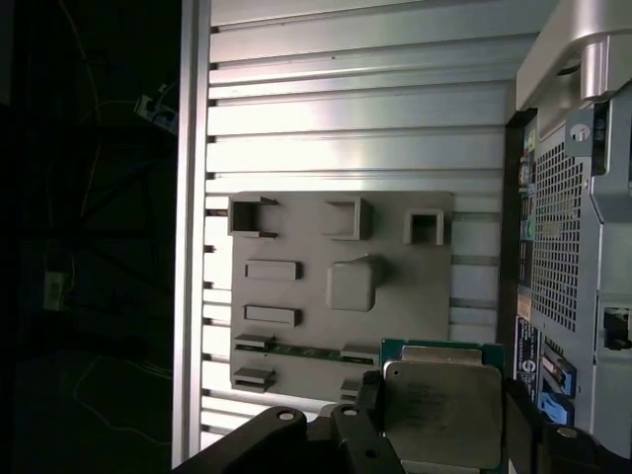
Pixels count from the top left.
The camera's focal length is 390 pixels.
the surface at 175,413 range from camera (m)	0.42
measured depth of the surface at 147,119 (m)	1.34
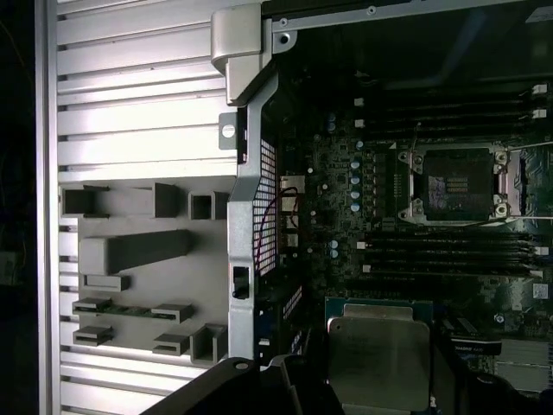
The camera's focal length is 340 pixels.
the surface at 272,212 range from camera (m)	0.30
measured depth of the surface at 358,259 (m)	0.33
